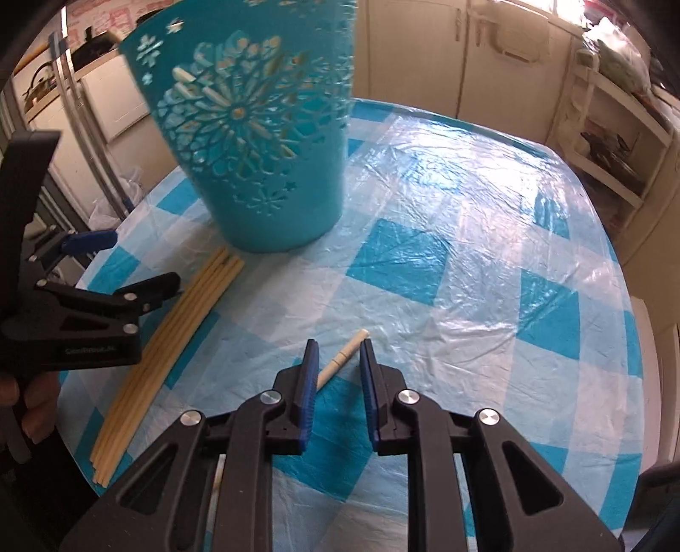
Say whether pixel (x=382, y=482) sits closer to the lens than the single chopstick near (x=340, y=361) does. Yep.
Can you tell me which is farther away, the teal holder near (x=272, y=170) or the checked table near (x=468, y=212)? The checked table lies farther out.
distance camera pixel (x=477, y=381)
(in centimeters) Roughly 11.4 centimeters.
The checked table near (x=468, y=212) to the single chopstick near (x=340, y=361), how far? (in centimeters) That's roughly 14.7 centimeters.
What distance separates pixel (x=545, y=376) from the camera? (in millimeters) It's about 108 millimeters away.
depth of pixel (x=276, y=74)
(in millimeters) 75 millimeters from the camera.
